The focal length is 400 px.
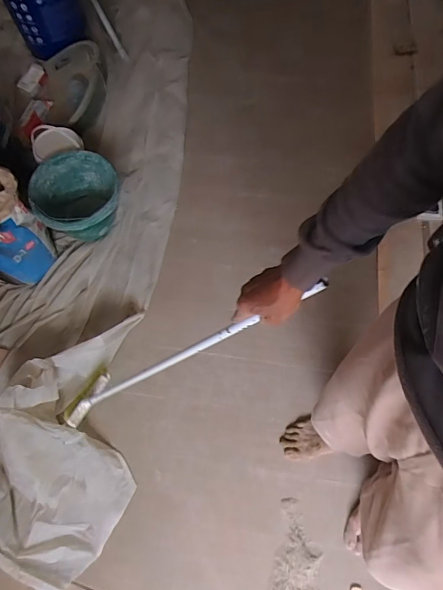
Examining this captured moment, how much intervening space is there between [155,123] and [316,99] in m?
0.62

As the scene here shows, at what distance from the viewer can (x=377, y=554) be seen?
0.56m

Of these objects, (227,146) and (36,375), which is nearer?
(36,375)

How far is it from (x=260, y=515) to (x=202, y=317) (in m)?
0.55

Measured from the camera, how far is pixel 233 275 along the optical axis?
1263mm

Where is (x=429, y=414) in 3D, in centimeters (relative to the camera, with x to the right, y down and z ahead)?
(17.6, 10.1, 34.1)

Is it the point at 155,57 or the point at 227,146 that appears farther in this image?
the point at 155,57

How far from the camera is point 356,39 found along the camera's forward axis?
159.0 centimetres

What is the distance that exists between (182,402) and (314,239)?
0.80 metres

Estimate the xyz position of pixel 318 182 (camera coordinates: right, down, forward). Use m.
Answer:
(0.341, -0.394, 1.419)

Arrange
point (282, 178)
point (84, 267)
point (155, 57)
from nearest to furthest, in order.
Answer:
point (84, 267)
point (282, 178)
point (155, 57)

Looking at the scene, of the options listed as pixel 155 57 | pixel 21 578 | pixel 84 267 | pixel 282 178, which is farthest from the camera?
pixel 155 57

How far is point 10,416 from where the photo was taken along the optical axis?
0.98 metres

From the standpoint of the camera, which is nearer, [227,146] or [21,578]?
[21,578]

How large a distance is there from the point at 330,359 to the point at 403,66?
1253mm

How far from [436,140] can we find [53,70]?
1678 mm

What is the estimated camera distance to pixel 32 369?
41.66 inches

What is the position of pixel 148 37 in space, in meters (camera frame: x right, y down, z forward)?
(-0.302, -1.074, 1.681)

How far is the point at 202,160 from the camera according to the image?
1.46m

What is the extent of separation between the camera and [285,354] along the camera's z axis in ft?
3.96

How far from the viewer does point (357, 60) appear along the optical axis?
1580mm

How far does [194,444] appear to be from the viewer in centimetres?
110.1

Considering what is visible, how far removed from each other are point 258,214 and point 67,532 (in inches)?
42.37
